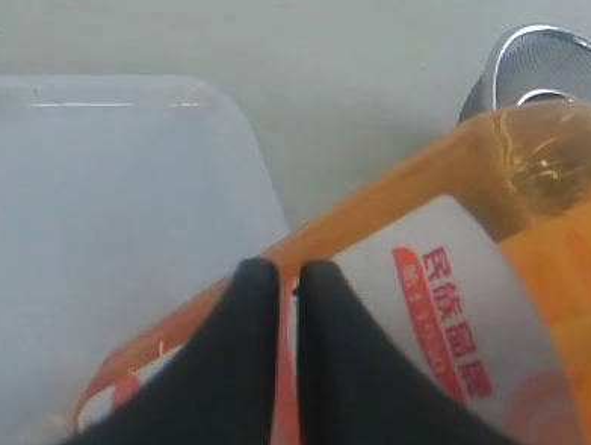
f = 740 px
What's the depth to the surface at 398,34?
(a) 24 cm
(b) 48 cm
(b) 48 cm
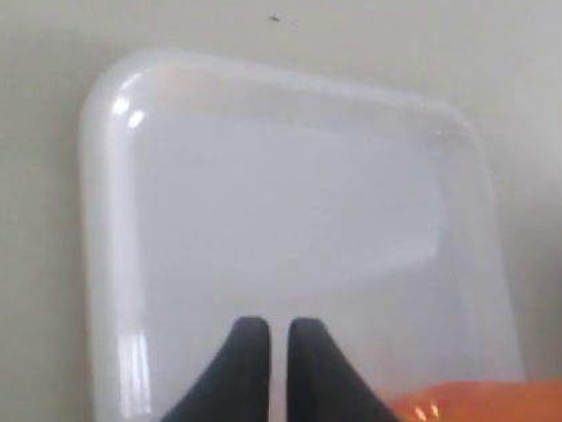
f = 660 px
What's the depth to the tray located at 285,208?
(a) 11 cm
(b) 23 cm
(c) 5 cm
(b) 23 cm
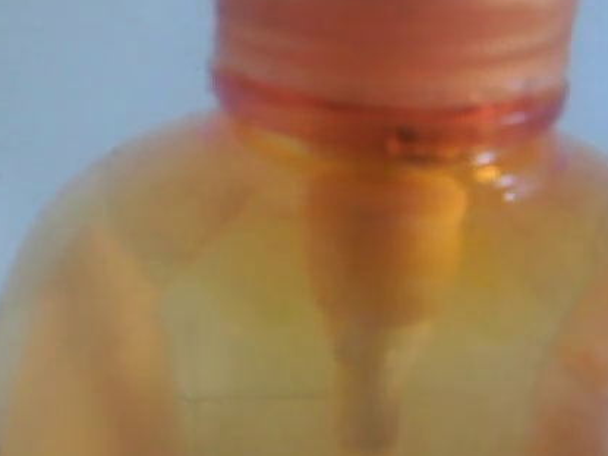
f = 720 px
What's the depth to the surface at 0,176?
(a) 44 cm
(b) 22 cm
(c) 11 cm
(a) 44 cm
